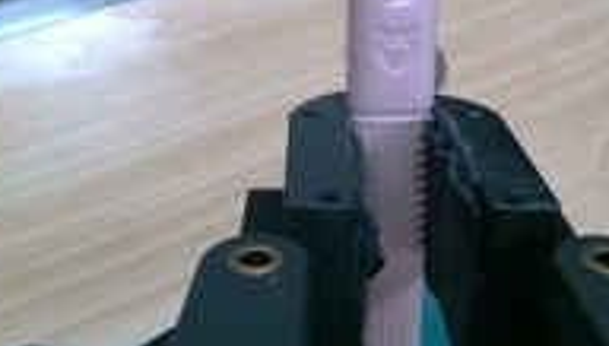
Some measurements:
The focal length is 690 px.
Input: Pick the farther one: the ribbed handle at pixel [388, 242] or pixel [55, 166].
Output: pixel [55, 166]
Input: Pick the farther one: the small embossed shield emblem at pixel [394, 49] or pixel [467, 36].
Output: pixel [467, 36]
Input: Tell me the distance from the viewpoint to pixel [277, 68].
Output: 0.319 m
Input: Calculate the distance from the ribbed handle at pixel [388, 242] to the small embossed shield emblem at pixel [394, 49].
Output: 0.028 m
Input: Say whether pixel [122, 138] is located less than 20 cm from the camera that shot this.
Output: no
